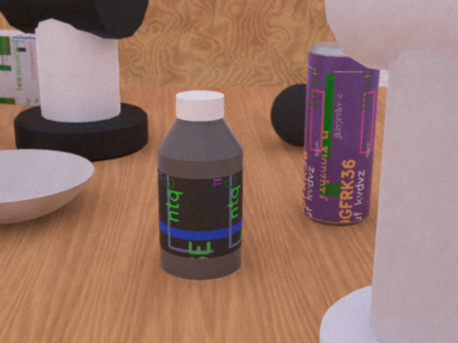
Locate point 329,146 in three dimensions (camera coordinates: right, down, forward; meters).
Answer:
(0.073, -0.018, 0.509)

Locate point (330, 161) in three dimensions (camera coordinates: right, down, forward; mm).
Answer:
(74, -8, 512)

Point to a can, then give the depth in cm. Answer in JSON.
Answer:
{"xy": [338, 136], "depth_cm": 50.5}

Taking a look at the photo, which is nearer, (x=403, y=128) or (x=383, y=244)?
(x=403, y=128)

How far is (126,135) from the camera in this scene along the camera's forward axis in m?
0.695

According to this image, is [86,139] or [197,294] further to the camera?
[86,139]

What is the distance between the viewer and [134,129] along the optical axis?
2.305 ft

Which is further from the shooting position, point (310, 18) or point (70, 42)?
point (310, 18)

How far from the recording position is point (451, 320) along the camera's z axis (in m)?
0.282

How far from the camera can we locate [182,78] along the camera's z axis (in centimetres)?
115.0

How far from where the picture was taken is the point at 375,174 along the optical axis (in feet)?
2.149

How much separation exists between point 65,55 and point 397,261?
0.472 m

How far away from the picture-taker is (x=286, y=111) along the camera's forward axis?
2.331 ft

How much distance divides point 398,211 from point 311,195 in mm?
245

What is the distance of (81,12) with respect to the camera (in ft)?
2.112

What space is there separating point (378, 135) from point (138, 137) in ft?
0.898

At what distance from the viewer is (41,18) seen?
26.42 inches

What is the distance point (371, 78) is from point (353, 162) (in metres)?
0.063
